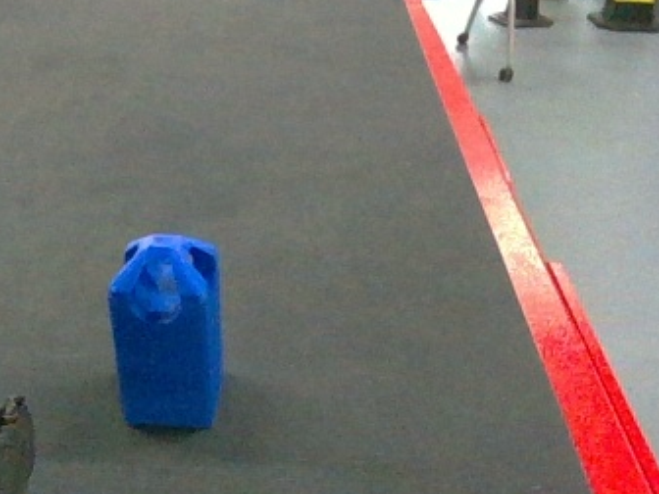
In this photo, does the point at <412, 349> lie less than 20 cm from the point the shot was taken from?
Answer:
no
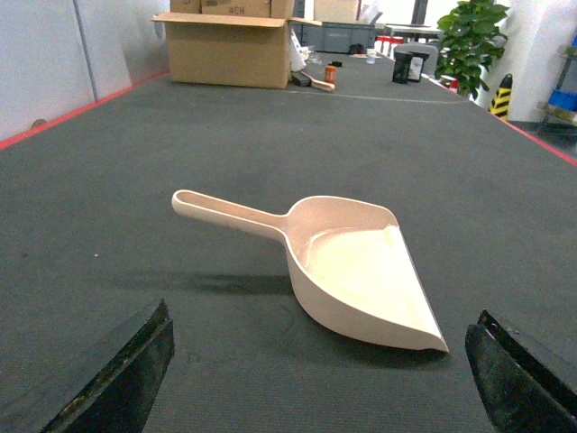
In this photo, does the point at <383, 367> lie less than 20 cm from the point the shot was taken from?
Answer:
no
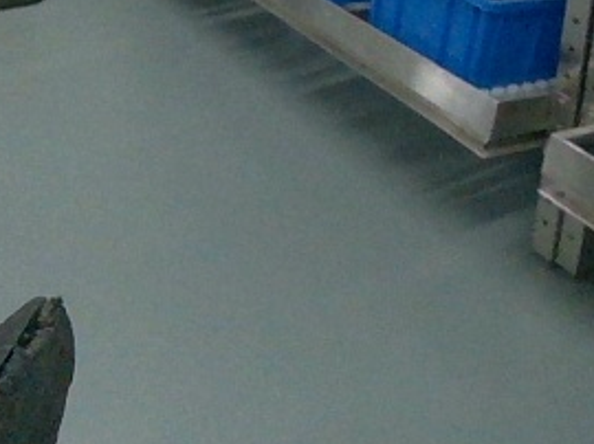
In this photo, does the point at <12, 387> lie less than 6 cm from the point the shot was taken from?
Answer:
no
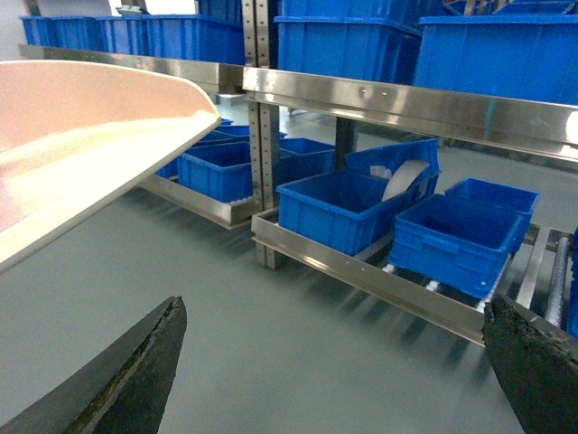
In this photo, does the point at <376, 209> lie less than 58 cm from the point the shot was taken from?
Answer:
no
